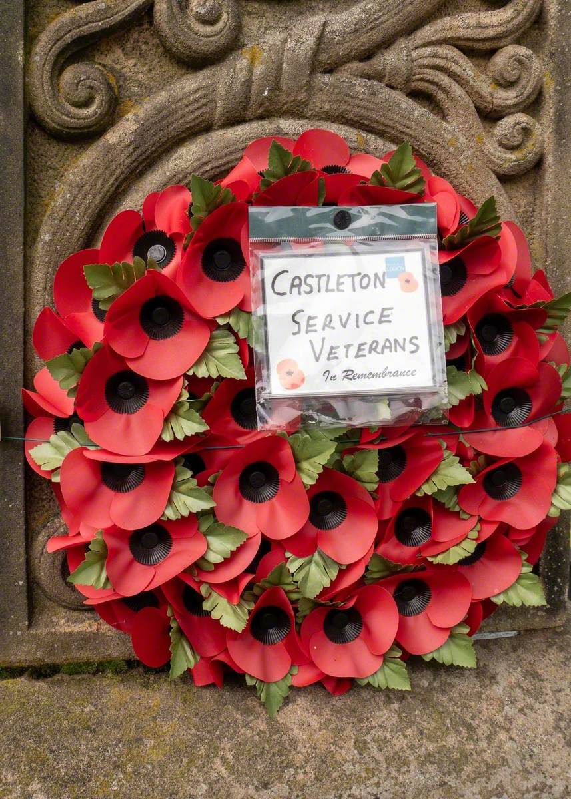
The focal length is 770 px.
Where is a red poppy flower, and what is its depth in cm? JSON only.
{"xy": [218, 263], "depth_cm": 56.2}
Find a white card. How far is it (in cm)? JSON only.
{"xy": [348, 321], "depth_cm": 55.3}
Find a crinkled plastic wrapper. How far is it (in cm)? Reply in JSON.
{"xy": [346, 316], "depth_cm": 55.3}
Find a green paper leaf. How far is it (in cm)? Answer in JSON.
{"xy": [180, 650], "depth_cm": 58.2}
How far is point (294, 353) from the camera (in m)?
0.548
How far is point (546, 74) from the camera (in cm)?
67.1
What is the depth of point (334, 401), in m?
0.556
